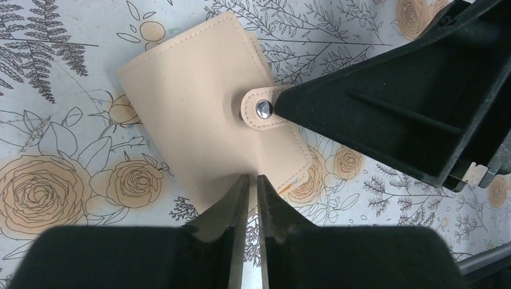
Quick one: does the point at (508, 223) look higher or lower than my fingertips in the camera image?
lower
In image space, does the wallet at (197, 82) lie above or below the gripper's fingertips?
above
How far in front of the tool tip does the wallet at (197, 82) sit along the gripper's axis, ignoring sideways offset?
1.3 inches
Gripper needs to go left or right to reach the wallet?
left
